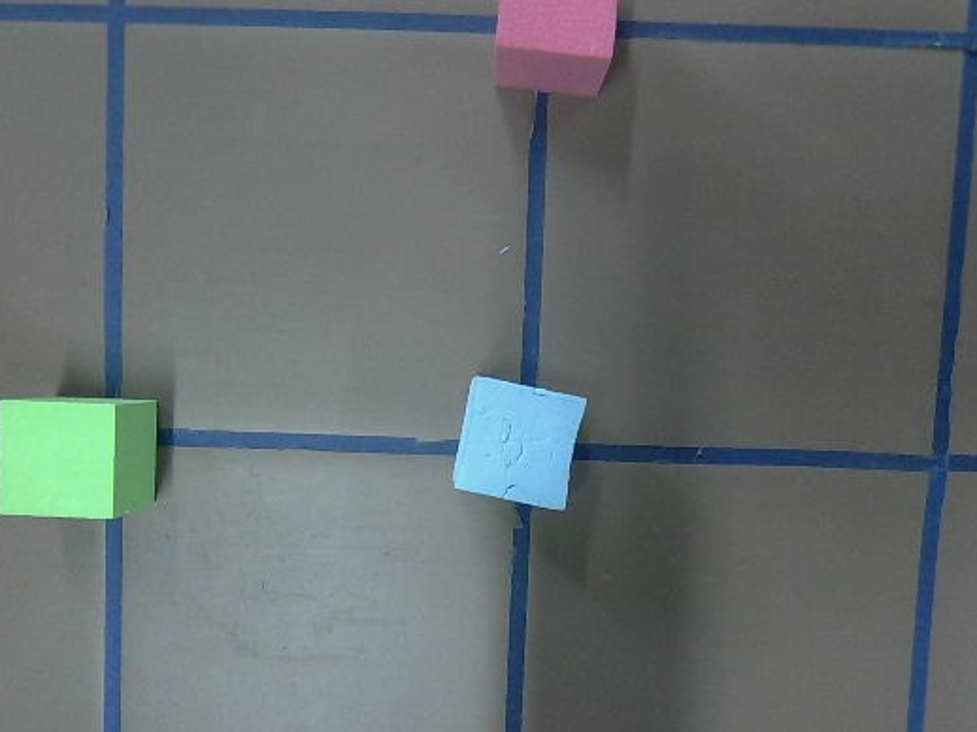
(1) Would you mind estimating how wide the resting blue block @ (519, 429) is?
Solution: 5.9cm
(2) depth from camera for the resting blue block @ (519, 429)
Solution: 45.6cm
